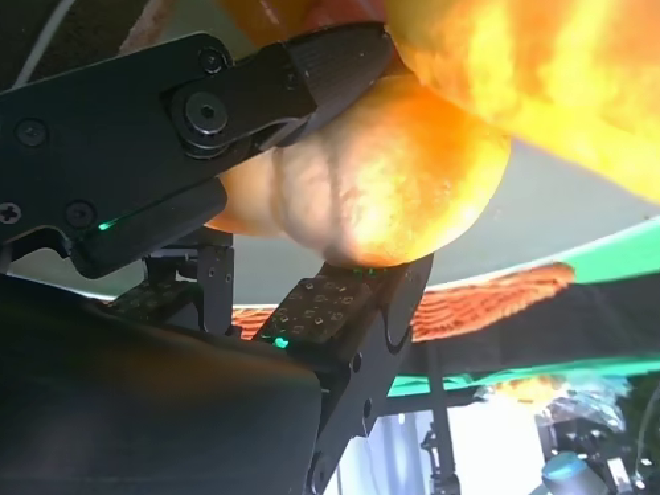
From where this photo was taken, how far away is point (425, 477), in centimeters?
144.3
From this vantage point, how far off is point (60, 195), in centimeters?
6.8
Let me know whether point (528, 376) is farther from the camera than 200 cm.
No.
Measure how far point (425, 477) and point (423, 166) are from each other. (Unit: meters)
1.512
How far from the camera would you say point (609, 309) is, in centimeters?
86.7
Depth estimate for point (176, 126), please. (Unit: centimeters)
7.5
